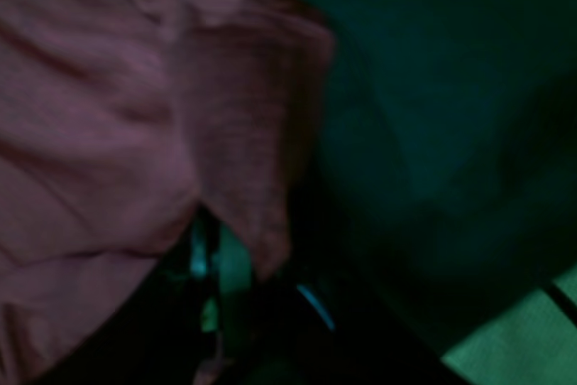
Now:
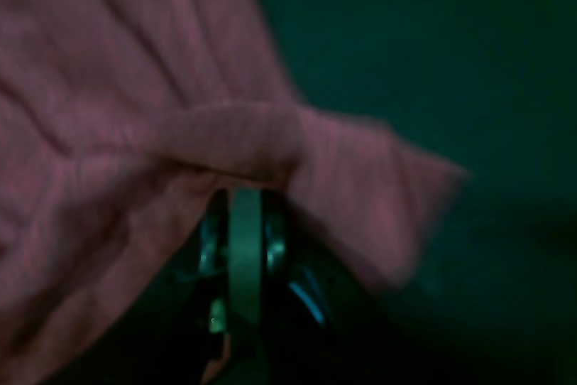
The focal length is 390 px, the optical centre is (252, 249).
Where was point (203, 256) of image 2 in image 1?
on the gripper
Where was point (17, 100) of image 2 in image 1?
out of view
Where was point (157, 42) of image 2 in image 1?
out of view
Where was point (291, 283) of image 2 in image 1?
on the gripper
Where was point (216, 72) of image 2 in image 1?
out of view
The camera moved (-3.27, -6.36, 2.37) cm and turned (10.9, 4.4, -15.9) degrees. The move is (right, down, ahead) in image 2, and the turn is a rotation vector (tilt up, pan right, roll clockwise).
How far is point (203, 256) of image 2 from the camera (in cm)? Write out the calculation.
Same point in image 1: it moves with the camera, so can't triangulate
Estimated depth ≈ 8.8 cm
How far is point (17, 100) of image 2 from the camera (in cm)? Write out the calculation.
Same point in image 1: out of view, so can't triangulate
Estimated depth ≈ 15.6 cm
